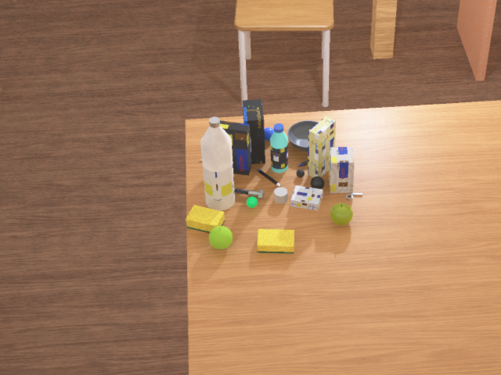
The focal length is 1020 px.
The 3D distance between the box seen at <307, 198> and the point at <290, 237> comes to 0.6 ft.
The distance separating the point at <217, 240> and the cap seen at <280, 195> is roughly 0.9 ft.
The point at <323, 173> lies at a distance from the sponge seen at <275, 241> of about 1.1 ft.
Measured point to point, the point at <234, 144> and the point at <310, 106> are 5.9 ft apart.
Seen from the camera, the box seen at <307, 198> lies at a depth of 9.8 ft.
The straight-line distance between the point at <5, 272> and the point at <396, 193> is 5.9 ft.
